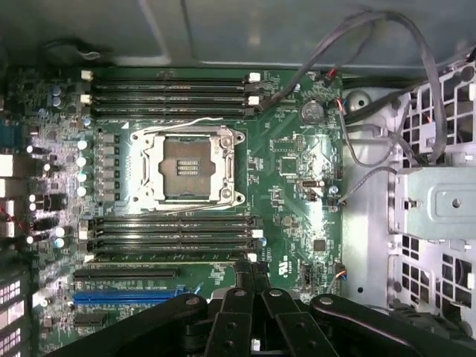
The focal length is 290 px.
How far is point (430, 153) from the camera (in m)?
0.214
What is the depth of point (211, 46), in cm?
23.2
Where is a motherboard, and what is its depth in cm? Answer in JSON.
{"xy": [158, 178], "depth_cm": 26.3}
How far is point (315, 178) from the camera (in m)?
0.273
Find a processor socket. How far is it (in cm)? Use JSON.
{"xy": [184, 163], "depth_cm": 26.6}
